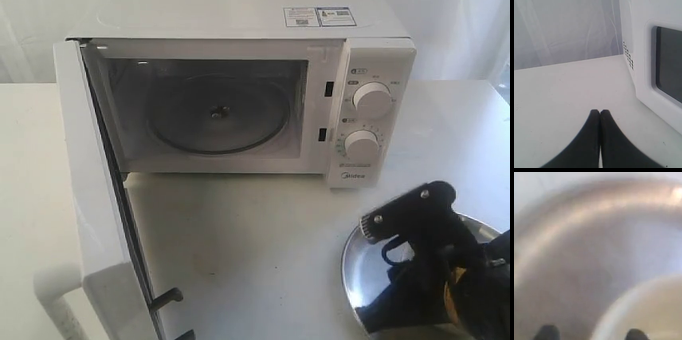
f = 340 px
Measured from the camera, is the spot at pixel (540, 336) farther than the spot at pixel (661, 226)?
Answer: nope
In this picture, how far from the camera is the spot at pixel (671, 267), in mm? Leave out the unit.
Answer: 213
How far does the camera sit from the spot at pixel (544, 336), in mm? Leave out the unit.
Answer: 105
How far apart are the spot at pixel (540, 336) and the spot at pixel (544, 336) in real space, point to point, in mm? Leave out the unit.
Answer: 1
